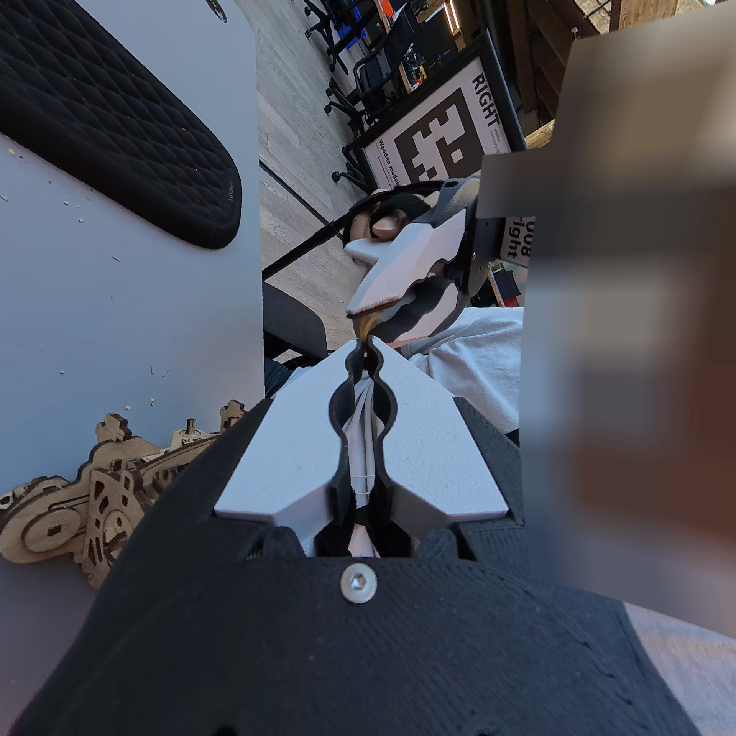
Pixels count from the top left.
Operator: I need to know if point (256, 166) is closer than 750 millimetres to the camera.
Options: No | Yes
Robot: Yes
Operator: what is distance of point (317, 94) to the camera
Options: 4575 millimetres | 2869 millimetres
Robot: 2869 millimetres
Operator: is point (651, 625) closer than 500 millimetres to the camera
Options: Yes | No
Robot: Yes
Operator: How much distance separates the camera from point (403, 9)?
Options: 2548 millimetres | 1279 millimetres
Robot: 2548 millimetres
Operator: How far is it from point (399, 96) over to point (256, 166)?
Options: 8034 millimetres | 3914 millimetres
Robot: 3914 millimetres
Operator: How far off is point (399, 96) from whoever took this picture?
Options: 9009 millimetres | 5390 millimetres | 1929 millimetres | 3224 millimetres
Robot: 3224 millimetres
Operator: Along the viewing direction, how far away is point (225, 658)?
Options: 43 millimetres | 81 millimetres
Robot: 43 millimetres
Operator: Quick one: depth of point (444, 154)?
Options: 637 millimetres | 2581 millimetres | 5194 millimetres | 1282 millimetres
Robot: 637 millimetres
